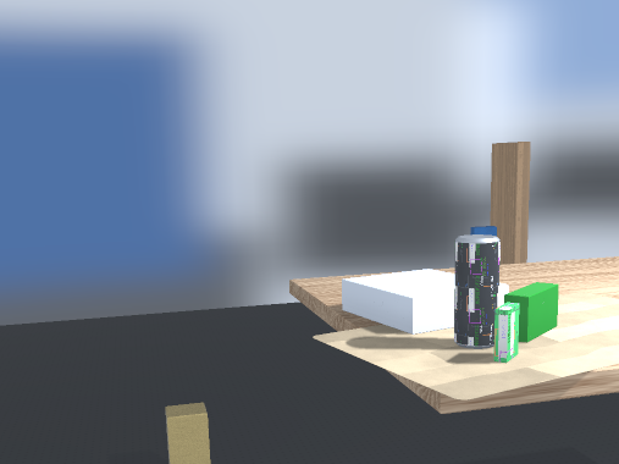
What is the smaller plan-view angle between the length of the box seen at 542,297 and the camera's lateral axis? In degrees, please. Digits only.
51
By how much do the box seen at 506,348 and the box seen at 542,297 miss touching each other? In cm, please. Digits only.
5.6
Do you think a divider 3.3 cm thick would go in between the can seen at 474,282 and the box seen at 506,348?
no
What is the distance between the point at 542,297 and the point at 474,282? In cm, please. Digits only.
12.2
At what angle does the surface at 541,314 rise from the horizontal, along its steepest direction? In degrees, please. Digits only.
90
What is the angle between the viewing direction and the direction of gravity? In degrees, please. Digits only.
84
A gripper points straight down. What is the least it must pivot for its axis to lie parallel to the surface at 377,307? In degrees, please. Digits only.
0
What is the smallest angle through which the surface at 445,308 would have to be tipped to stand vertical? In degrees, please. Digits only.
0
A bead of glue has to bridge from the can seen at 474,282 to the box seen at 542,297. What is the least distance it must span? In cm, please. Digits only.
1.7
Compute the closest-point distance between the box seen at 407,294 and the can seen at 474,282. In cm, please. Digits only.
5.6
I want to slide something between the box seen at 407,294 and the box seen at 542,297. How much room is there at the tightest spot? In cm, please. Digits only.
4.5
